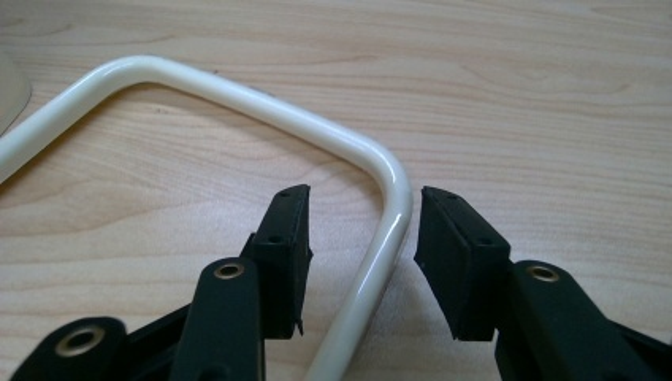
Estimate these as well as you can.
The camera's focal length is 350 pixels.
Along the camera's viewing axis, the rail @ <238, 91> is 15cm out.
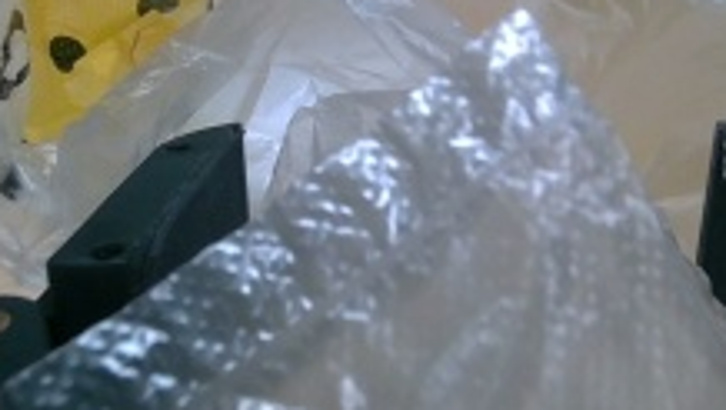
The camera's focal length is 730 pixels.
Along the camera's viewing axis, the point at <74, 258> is 7cm out.
